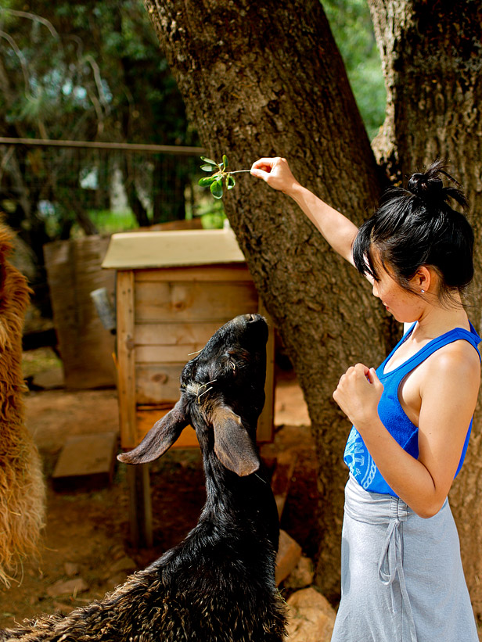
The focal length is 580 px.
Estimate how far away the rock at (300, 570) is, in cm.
348.2
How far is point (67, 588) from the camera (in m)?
3.828
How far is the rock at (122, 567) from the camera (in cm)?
398.8
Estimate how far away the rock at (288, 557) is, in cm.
344.5
